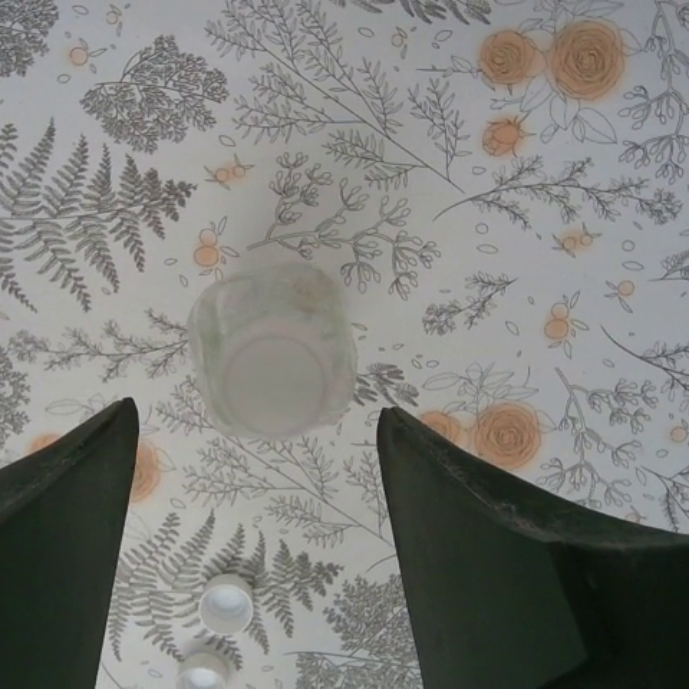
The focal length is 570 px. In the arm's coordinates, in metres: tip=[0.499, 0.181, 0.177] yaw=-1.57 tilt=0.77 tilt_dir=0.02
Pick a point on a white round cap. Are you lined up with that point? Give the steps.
White round cap: pixel (227, 609)
Where the gripper would land if it went straight down: (257, 413)
Error right in the image ≈ -0.023 m
Error up in the image ≈ -0.153 m
Image right, in the arm's axes = (cos(yaw), sin(yaw)) = (cos(-1.57), sin(-1.57)) = (0.001, -1.000)
Image up, in the arm's axes = (-sin(yaw), cos(yaw)) = (1.000, 0.001)
Move = error right × image right + error up × image up = -0.023 × (0.001, -1.000) + (-0.153) × (1.000, 0.001) = (-0.153, 0.023) m
New position = tip + move = (0.499, 0.181) + (-0.153, 0.023) = (0.346, 0.204) m
Distance to move = √((-0.153)² + 0.023²) = 0.155 m
Lined up (within 0.02 m)? 0.155 ≥ 0.02, so no
